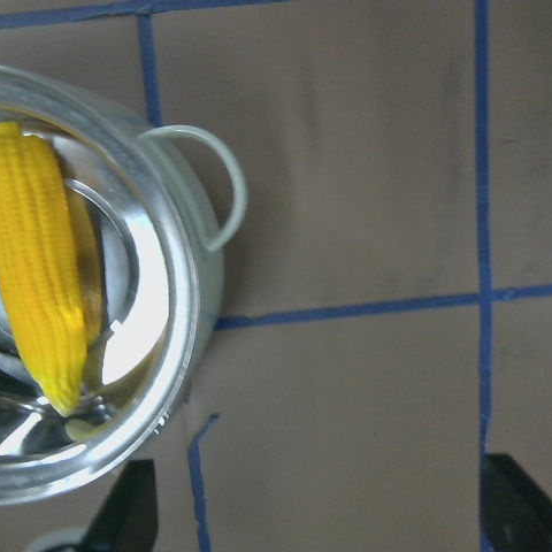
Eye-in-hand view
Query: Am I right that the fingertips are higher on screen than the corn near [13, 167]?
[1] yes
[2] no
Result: 2
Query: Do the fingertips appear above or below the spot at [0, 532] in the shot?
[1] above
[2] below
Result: 1
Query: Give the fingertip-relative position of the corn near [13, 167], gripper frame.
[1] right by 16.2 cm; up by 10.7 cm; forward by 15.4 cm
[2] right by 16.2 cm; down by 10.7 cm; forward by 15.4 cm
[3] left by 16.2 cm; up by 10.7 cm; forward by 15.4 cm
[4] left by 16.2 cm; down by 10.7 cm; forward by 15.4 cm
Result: 3
